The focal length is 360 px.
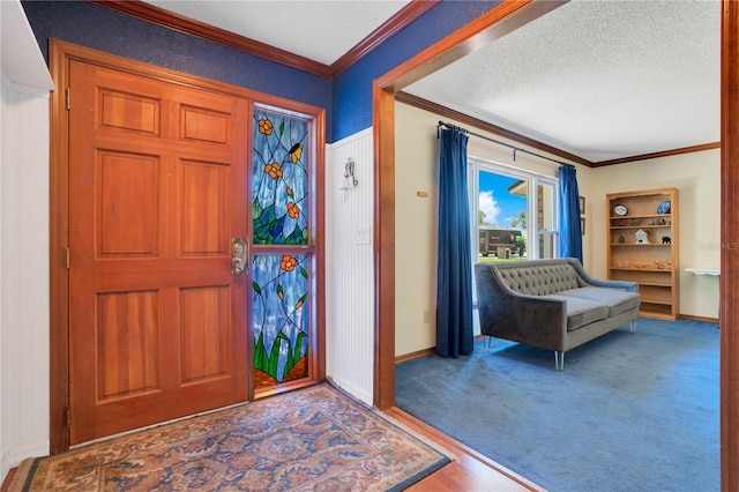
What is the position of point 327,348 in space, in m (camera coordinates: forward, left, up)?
(2.84, 0.33, -0.80)

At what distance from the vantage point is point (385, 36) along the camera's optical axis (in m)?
2.30

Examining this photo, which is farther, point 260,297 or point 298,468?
point 260,297

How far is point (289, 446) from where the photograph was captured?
1950 mm

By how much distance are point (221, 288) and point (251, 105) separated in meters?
1.26

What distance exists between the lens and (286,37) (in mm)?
2371

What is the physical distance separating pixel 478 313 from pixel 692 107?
3.09 metres

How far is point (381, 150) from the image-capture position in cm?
238

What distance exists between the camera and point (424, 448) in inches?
75.9

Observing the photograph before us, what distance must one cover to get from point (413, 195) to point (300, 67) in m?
1.58

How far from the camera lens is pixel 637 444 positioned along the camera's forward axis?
2.05 meters

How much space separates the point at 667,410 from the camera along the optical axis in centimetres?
246

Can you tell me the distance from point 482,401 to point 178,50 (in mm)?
3088

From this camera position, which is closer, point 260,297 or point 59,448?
point 59,448

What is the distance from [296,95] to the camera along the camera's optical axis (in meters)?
2.68

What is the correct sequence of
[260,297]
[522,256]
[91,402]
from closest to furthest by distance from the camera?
1. [91,402]
2. [260,297]
3. [522,256]

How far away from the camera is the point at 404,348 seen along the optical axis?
3.56 meters

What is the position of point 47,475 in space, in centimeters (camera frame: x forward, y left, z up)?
(171, 152, -109)

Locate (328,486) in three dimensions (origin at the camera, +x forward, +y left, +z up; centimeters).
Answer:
(163, 19, -109)

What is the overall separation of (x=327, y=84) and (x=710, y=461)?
3334mm

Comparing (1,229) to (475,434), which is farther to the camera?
(475,434)

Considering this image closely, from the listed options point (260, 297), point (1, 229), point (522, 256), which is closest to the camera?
point (1, 229)

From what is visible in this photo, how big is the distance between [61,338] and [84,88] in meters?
1.35
